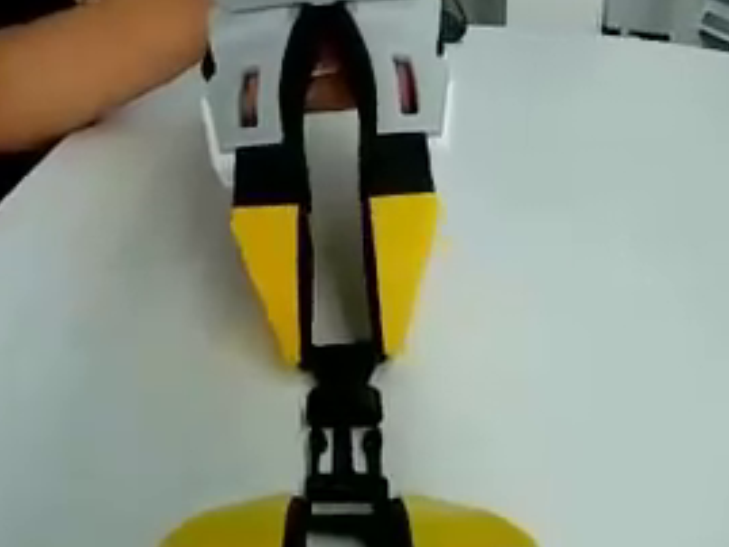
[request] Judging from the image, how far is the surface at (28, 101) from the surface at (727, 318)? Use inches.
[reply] 15.9 inches
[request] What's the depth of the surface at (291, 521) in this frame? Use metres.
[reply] 0.102 metres
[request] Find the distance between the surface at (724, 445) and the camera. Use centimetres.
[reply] 14.0 centimetres
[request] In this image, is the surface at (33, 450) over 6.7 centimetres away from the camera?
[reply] Yep
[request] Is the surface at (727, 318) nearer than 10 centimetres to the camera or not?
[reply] Nope
